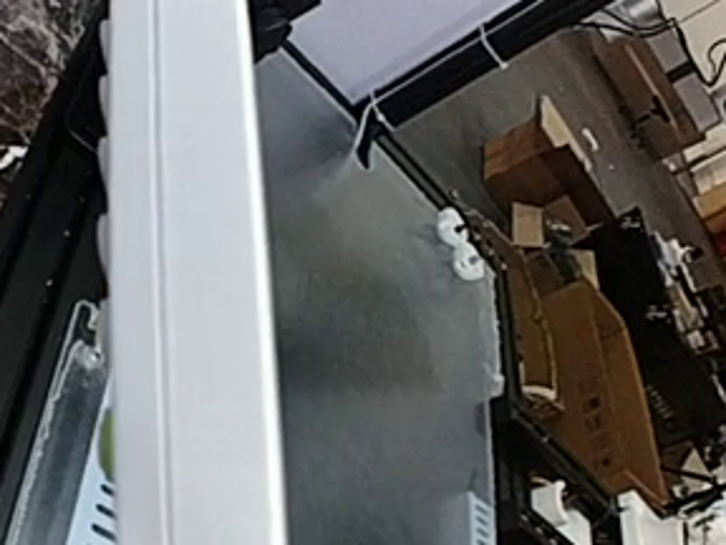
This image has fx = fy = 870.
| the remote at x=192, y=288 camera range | 8 centimetres |
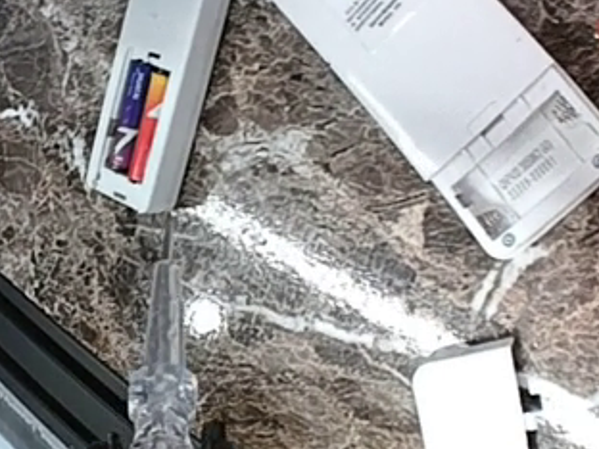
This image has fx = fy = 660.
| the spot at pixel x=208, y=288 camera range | 26 centimetres |
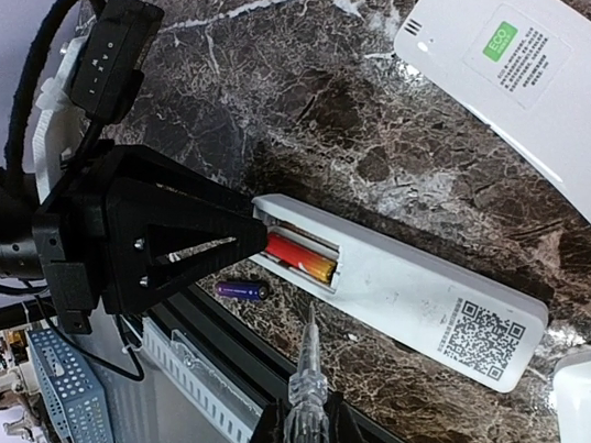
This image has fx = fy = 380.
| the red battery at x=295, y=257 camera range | 18 centimetres |
